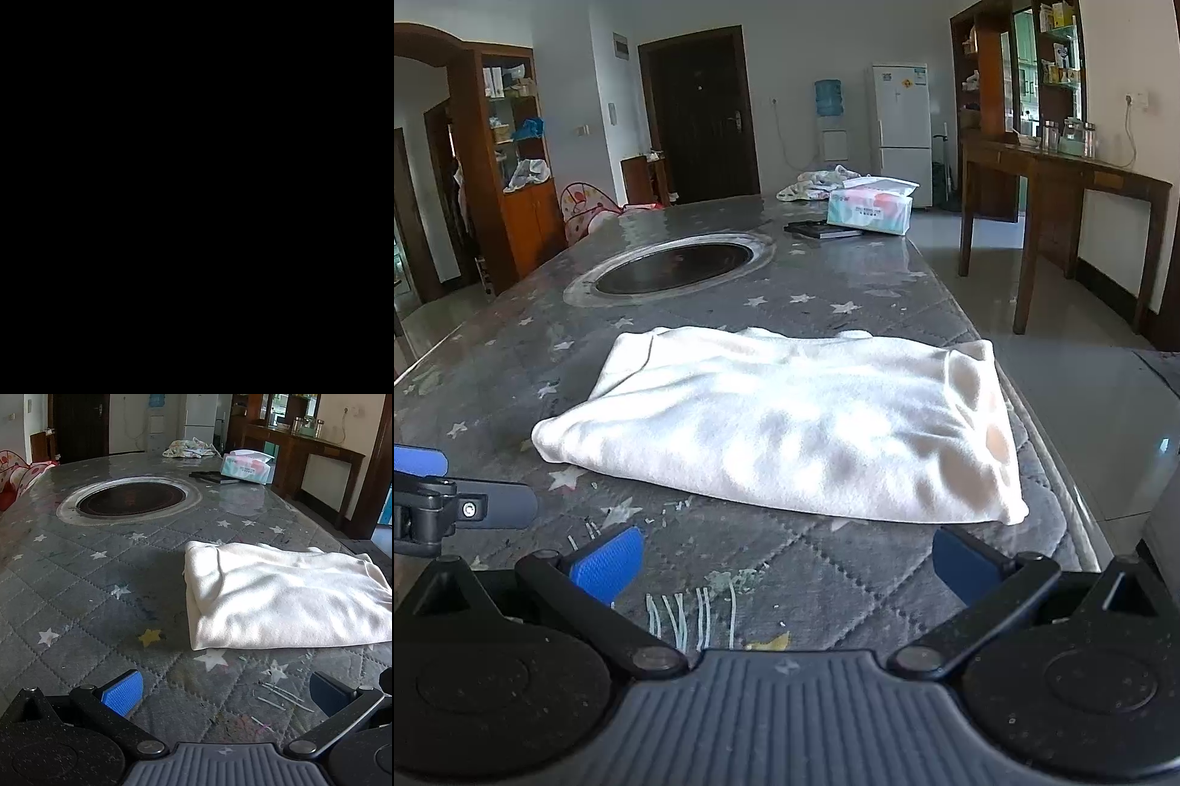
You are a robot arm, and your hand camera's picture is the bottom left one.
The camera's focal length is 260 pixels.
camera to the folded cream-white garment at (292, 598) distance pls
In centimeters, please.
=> About 24.3 centimeters.
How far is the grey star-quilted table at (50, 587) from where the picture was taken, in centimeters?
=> About 28.6 centimeters.
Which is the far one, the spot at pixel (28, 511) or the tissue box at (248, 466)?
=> The tissue box at (248, 466).
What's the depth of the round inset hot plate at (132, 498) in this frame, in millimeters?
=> About 531 millimeters.
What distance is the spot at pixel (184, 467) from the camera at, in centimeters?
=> About 76.1 centimeters.
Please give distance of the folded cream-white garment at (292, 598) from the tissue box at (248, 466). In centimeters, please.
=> About 50.0 centimeters.
